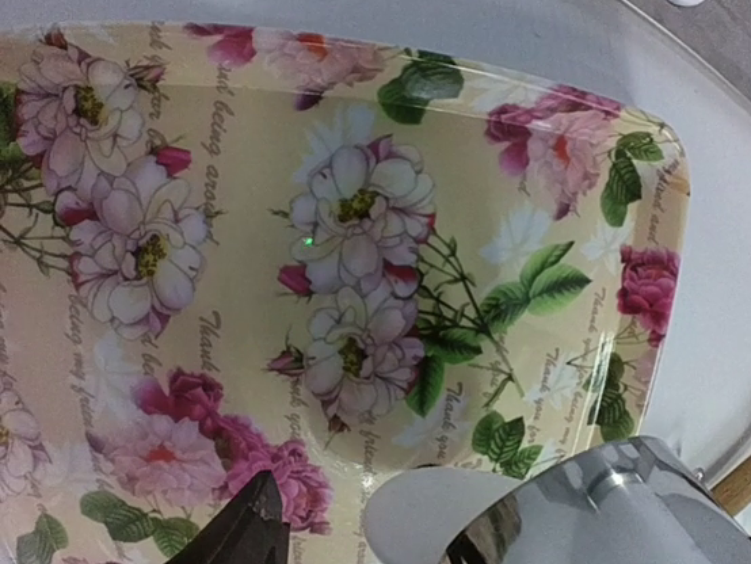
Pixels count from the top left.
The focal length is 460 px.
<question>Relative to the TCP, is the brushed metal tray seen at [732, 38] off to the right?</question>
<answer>yep</answer>
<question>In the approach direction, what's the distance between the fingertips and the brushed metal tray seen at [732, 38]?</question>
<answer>12.3 centimetres</answer>
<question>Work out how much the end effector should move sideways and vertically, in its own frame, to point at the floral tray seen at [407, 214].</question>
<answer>left by 0.4 centimetres; up by 4.8 centimetres</answer>
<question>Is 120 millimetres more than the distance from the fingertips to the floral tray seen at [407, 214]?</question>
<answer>yep</answer>
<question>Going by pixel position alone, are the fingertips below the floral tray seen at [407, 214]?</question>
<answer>yep</answer>
